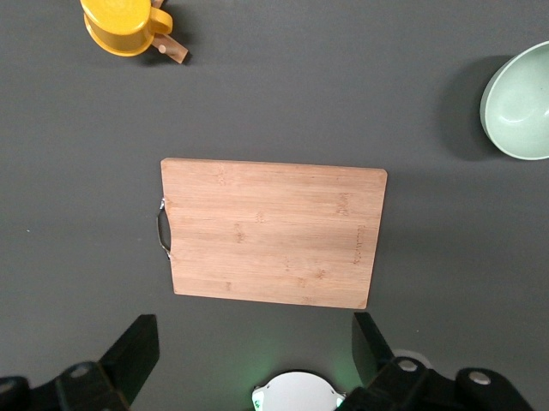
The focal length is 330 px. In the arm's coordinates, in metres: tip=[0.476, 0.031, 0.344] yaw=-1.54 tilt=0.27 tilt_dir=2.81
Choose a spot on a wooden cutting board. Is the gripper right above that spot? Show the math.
Wooden cutting board: pixel (266, 231)
Spot straight below the gripper: (292, 173)
Offset right in the picture ≈ -0.042 m
Offset up in the picture ≈ -0.094 m
Picture right, in the arm's axes = (cos(yaw), sin(yaw)) = (cos(-1.54), sin(-1.54)) = (0.031, -1.000)
Picture up, in the arm's axes = (-sin(yaw), cos(yaw)) = (1.000, 0.031)
Move = offset right × picture right + offset up × picture up = -0.042 × (0.031, -1.000) + (-0.094) × (1.000, 0.031) = (-0.095, 0.039) m
New position = tip + move = (0.476, 0.031) + (-0.095, 0.039) = (0.381, 0.070) m
Length of the move = √((-0.095)² + 0.039²) = 0.103 m
Lined up (within 0.02 m)? 0.103 ≥ 0.02, so no
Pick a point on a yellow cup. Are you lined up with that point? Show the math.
Yellow cup: pixel (123, 26)
Spot straight below the gripper: (292, 173)
Offset right in the picture ≈ -0.172 m
Offset up in the picture ≈ 0.181 m
Picture right, in the arm's axes = (cos(yaw), sin(yaw)) = (cos(-1.54), sin(-1.54)) = (0.031, -1.000)
Picture up, in the arm's axes = (-sin(yaw), cos(yaw)) = (1.000, 0.031)
Move = offset right × picture right + offset up × picture up = -0.172 × (0.031, -1.000) + 0.181 × (1.000, 0.031) = (0.176, 0.178) m
New position = tip + move = (0.476, 0.031) + (0.176, 0.178) = (0.652, 0.209) m
Length of the move = √(0.176² + 0.178²) = 0.250 m
Lined up (within 0.02 m)? 0.250 ≥ 0.02, so no
